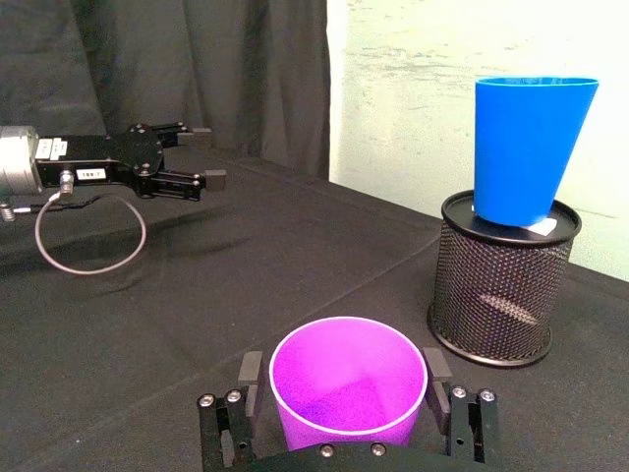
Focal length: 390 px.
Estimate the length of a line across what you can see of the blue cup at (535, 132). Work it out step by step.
Physical size ≈ 9.1 cm
Opposite edges: (534, 223), (537, 77)
Size in the image = sqrt((537 - 534)^2 + (223 - 77)^2) = 146 px
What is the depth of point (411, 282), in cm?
36.3
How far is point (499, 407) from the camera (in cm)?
23.4
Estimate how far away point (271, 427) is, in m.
0.22
